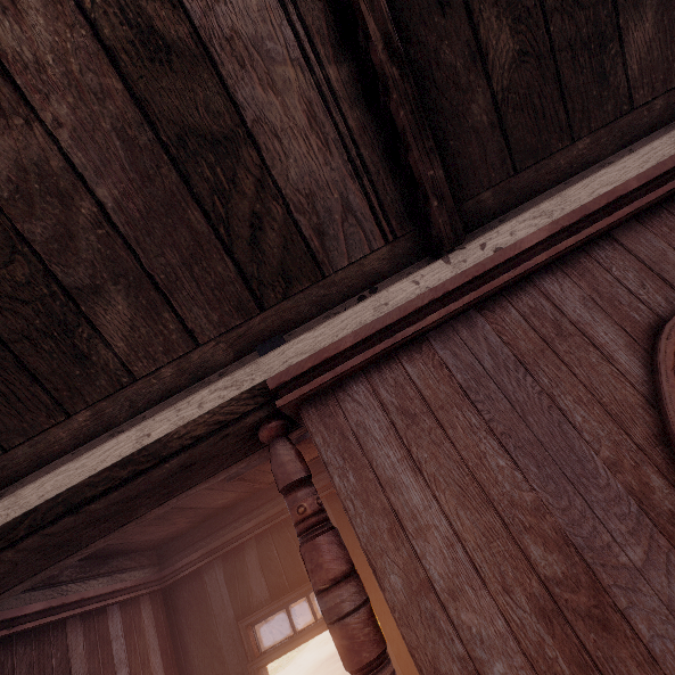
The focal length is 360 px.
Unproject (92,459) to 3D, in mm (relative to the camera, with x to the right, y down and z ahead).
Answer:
(-1534, 769, 2310)

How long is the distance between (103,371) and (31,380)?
0.43 meters

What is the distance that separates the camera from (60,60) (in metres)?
2.02

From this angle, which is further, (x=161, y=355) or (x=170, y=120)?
(x=161, y=355)

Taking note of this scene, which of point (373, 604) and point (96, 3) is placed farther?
point (373, 604)

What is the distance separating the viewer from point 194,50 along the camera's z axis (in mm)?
2106

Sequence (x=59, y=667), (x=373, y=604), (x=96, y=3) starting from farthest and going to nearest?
1. (x=373, y=604)
2. (x=59, y=667)
3. (x=96, y=3)

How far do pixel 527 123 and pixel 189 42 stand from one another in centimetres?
218

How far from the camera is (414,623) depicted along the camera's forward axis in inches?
66.2

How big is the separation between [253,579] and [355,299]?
200 inches

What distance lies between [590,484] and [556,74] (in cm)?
261

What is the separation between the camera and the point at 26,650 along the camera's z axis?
3699 millimetres

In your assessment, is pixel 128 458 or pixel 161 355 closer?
pixel 128 458

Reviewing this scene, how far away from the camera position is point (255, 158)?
2293 mm

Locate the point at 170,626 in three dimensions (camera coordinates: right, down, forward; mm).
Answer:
(-2517, 4370, 5453)

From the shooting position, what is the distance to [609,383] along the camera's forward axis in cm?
195

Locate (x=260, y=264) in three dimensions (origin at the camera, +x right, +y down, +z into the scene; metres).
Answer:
(-0.51, -0.48, 2.46)

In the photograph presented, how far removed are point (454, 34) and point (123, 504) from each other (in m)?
3.70

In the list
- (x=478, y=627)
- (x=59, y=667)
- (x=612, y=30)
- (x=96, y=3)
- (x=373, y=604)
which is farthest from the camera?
(x=373, y=604)

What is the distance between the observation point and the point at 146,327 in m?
2.44

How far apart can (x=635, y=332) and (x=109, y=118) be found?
3.22 m

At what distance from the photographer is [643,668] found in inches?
57.2

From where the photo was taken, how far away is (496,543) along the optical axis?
68.8 inches
